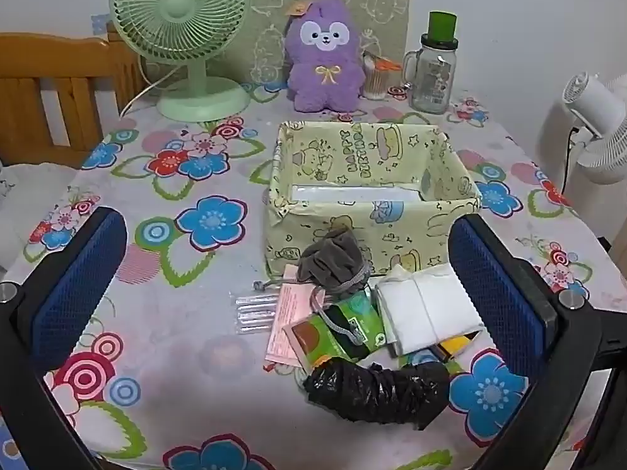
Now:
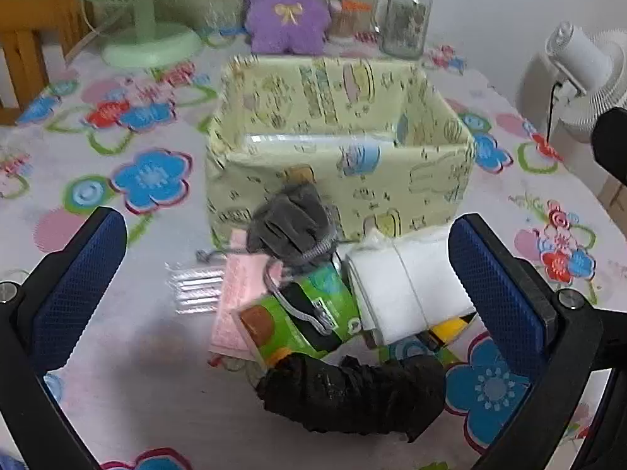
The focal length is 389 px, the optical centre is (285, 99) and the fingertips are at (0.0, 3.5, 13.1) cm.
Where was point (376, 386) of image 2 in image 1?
[395, 384]
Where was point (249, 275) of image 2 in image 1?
[299, 300]
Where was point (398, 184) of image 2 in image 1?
[419, 230]
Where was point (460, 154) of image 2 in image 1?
[469, 206]
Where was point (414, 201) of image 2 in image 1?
[431, 243]
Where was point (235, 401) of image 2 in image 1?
[285, 397]
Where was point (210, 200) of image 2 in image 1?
[269, 242]
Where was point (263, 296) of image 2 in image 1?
[310, 316]
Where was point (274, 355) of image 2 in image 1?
[318, 360]
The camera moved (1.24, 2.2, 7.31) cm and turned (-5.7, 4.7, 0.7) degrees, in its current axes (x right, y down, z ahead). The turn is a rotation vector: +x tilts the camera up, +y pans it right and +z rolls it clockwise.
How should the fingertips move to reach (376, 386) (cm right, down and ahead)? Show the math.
Match in image 1: (395, 384)
Lens distortion: too large to triangulate
Depth by eye: about 16.4 cm
Right of the camera: about 4.9 cm
Down from the camera: about 15.5 cm
Offset = (right, down, depth) - fingertips = (4.9, 15.5, 16.4) - (0.0, 3.5, 13.1) = (4.9, 12.0, 3.3) cm
Is that point where the fingertips would close? no
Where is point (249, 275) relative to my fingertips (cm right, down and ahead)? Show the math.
Match in image 1: (299, 300)
Lens distortion: too large to triangulate
Depth by eye: about 24.2 cm
Right of the camera: about -2.4 cm
Down from the camera: about 11.8 cm
Offset = (right, down, depth) - fingertips = (-2.4, 11.8, 24.2) - (0.0, 3.5, 13.1) = (-2.4, 8.3, 11.1) cm
Is that point where the fingertips would close? no
